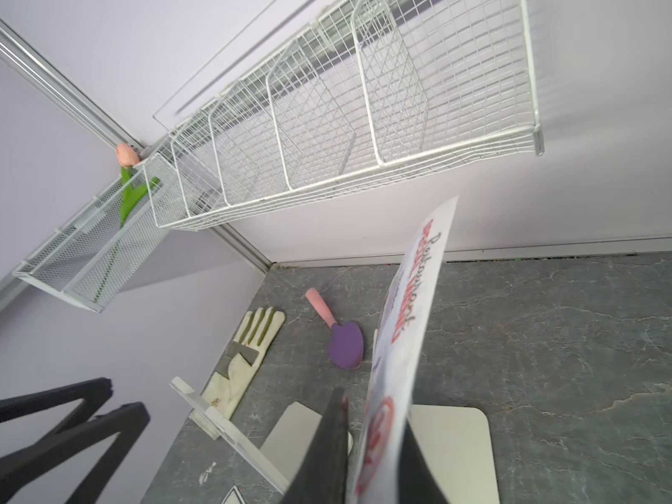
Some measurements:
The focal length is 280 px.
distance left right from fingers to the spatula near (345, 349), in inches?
1.1 in left
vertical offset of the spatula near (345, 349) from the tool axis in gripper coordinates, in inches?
11.6 in down
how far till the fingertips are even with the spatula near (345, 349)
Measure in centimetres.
31.2 cm
